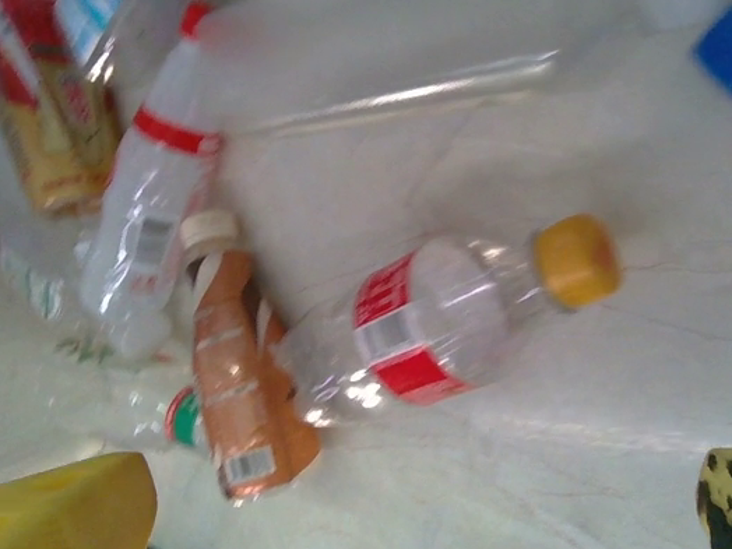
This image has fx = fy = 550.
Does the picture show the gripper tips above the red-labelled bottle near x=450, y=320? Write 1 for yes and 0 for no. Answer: 0
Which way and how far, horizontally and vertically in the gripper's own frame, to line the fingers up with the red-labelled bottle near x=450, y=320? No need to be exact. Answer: 1 cm to the right and 3 cm down
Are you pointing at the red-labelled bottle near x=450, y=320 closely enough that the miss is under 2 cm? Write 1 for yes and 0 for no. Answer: 0
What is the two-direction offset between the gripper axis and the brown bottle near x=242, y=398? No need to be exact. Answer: 9 cm to the left and 12 cm down
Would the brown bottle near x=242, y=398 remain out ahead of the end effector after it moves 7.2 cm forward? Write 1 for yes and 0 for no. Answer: 1
